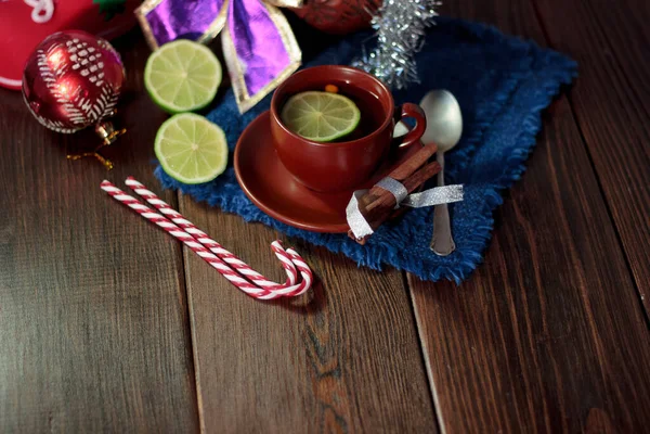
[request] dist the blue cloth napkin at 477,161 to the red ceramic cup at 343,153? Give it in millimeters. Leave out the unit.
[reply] 128
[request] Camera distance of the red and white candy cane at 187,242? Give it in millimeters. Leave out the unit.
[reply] 662
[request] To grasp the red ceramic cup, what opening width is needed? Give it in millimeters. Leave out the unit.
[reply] 80
